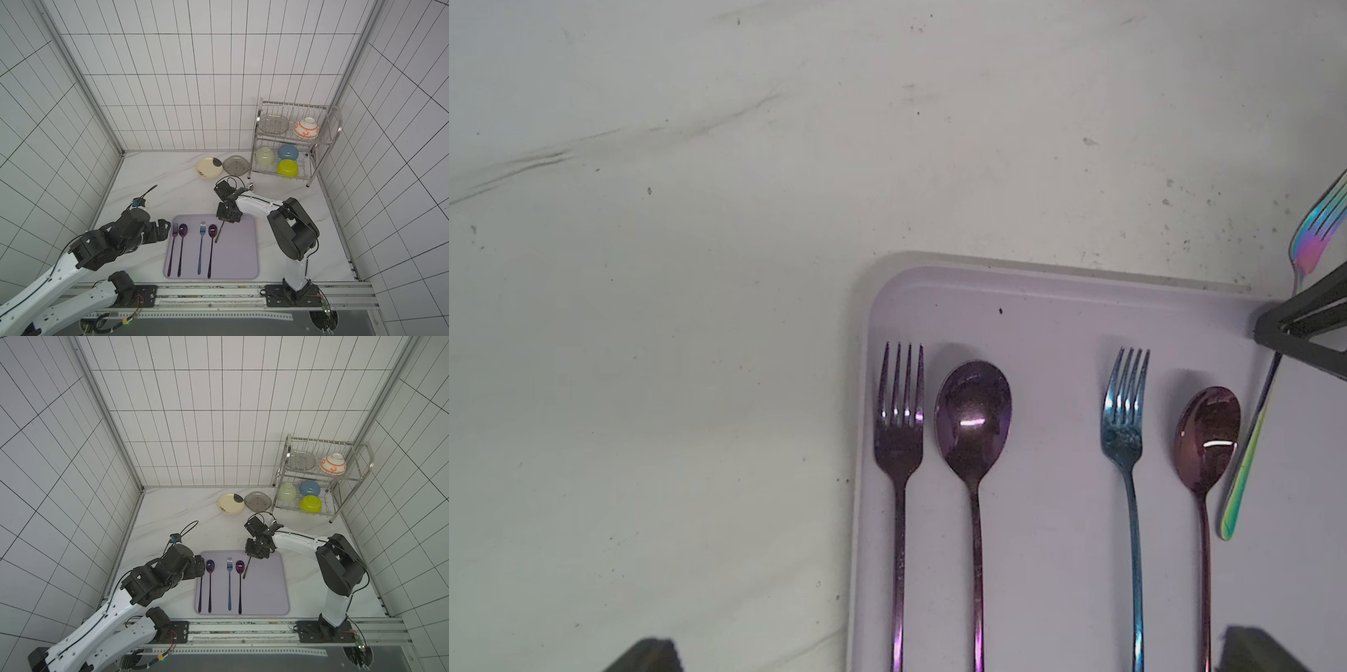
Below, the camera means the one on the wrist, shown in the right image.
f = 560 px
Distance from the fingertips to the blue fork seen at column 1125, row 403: 23.4 centimetres.
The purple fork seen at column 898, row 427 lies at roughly 26.0 centimetres from the camera.
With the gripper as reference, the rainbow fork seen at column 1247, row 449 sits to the right.
